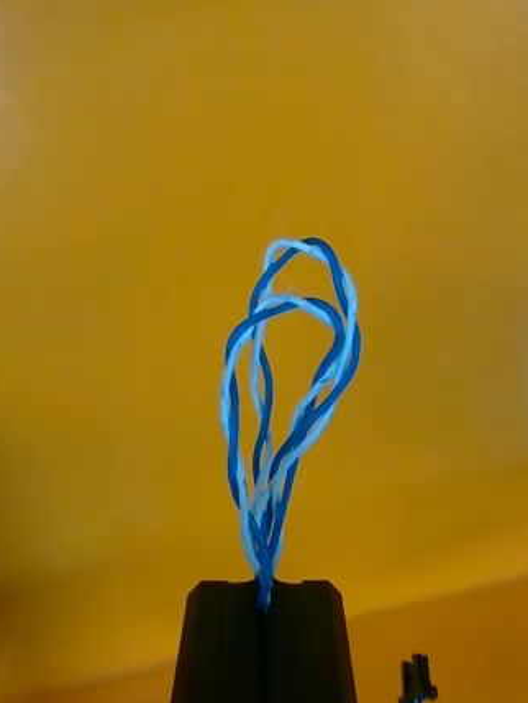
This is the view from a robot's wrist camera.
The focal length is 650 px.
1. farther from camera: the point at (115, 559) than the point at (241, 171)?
yes
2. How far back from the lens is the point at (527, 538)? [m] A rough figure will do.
It's 0.22 m away.
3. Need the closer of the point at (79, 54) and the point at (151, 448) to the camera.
Looks like the point at (79, 54).
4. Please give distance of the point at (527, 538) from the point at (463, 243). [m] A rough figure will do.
Close to 0.11 m.
